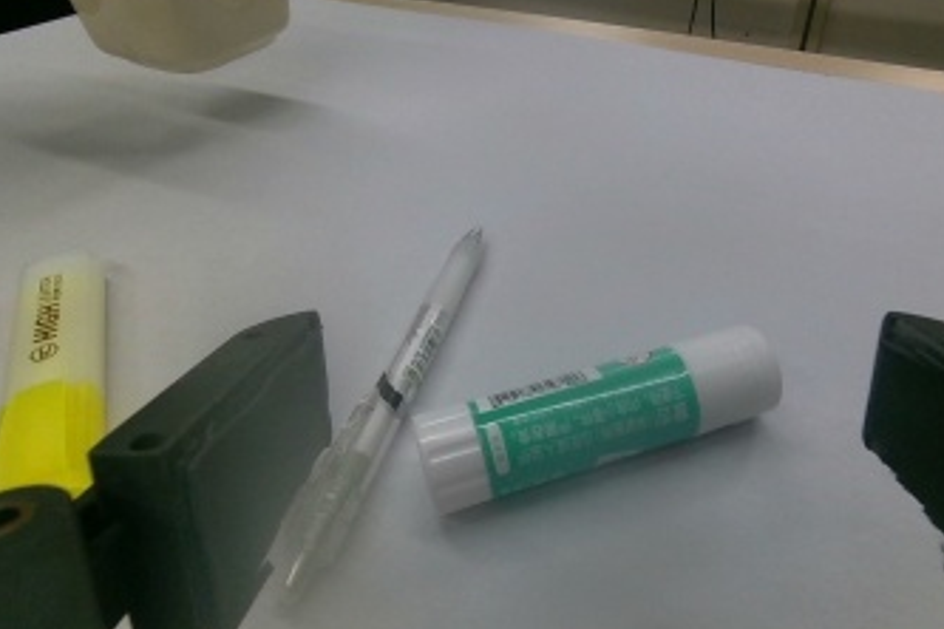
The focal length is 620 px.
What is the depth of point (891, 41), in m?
1.304
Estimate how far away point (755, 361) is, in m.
0.162
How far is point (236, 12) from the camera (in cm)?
30.3
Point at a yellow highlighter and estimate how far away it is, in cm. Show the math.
Pixel: (52, 417)
Opposite edges: (10, 368), (102, 382)
Size in pixels = sqrt((102 - 10)^2 + (382 - 368)^2) = 93 px
Real size: about 2.7 cm
Distance from the camera = focal length * real size / size in pixels = 620 * 2.7 / 93 = 18.0 cm
